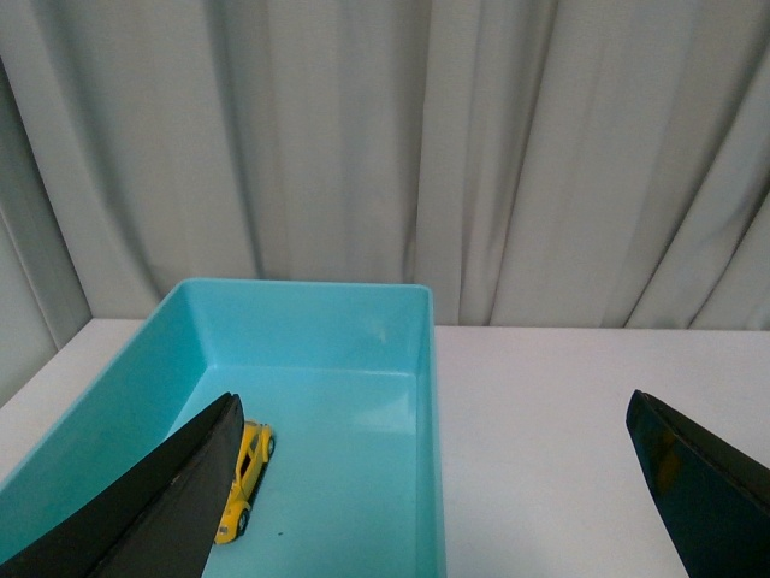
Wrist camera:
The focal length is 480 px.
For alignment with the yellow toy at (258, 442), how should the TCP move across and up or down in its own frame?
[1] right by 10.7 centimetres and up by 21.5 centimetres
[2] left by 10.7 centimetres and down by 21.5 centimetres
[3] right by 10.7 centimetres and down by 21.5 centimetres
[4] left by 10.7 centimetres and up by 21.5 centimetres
[2] left by 10.7 centimetres and down by 21.5 centimetres
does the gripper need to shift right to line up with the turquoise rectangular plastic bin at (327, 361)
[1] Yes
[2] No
[2] No
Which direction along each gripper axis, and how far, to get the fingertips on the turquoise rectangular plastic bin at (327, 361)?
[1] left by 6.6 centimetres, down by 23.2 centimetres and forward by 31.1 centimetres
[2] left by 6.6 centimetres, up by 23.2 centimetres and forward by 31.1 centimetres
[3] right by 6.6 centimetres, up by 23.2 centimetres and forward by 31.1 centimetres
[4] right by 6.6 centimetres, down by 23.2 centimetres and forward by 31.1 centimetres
[1] left by 6.6 centimetres, down by 23.2 centimetres and forward by 31.1 centimetres
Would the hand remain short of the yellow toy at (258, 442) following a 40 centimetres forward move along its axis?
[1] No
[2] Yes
[1] No
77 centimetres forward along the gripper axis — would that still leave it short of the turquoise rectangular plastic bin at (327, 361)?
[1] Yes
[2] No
[2] No
